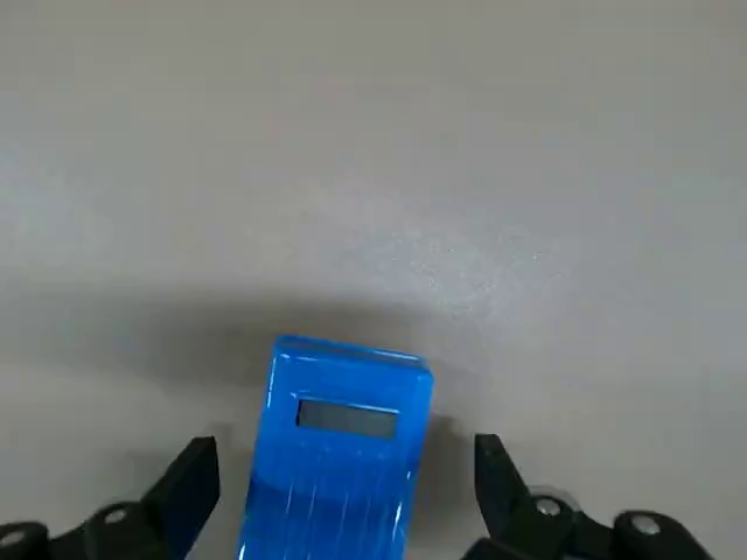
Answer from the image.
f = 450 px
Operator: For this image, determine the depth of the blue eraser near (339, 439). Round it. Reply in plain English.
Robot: Looks like 5 inches.
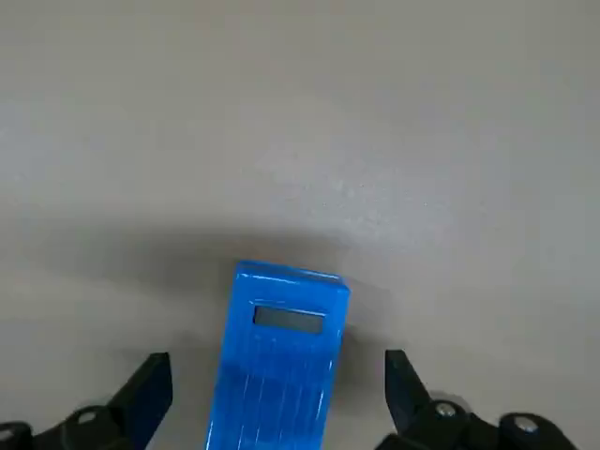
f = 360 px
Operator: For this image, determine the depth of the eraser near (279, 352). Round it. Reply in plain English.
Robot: Looks like 6 inches.
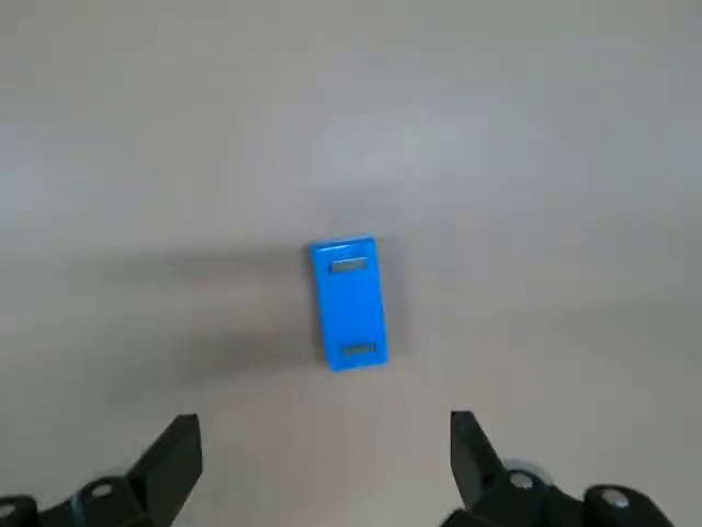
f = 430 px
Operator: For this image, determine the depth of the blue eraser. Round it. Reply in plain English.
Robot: Looks like 14 inches.
